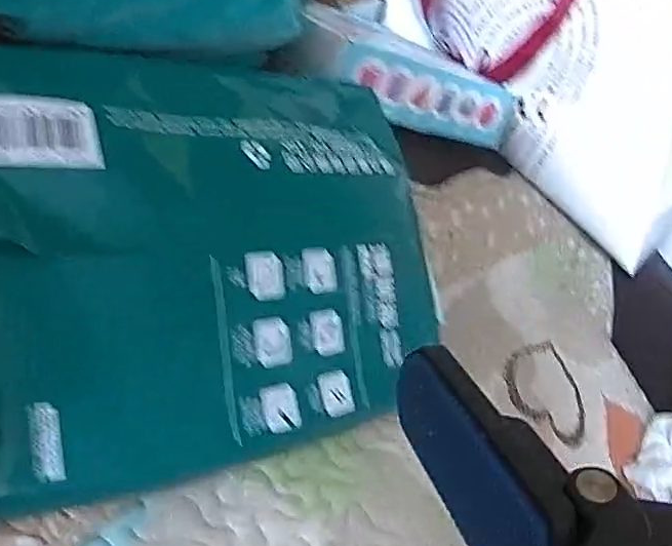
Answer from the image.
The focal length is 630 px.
> Less than 20 centimeters between the lens and the green printed package at (144, 268)? Write 1 for yes and 0 for no.
0
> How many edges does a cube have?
12 edges
> Depth to the spot at (191, 395), please. A rough figure will do.
28 centimeters
> How far is the spot at (564, 411) from the point at (554, 52)? A rough figure will do.
31 centimeters
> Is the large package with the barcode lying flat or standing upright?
Lying flat
> How far does the camera sit from the point at (554, 52)? A rough figure will do.
54 centimeters
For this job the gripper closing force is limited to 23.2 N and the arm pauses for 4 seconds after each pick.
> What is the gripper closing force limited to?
23.2 N
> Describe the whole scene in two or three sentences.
A large green package with white printing and a barcode lies on a patterned, quilted-looking cloth. Behind it are a light blue box with a row of small colourful pictures and a white item with printed text and a red band. A dark blue and black gripper finger reaches in from the bottom of the view.
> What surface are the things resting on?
They are on a pale, quilted-looking cloth with a coloured pattern.
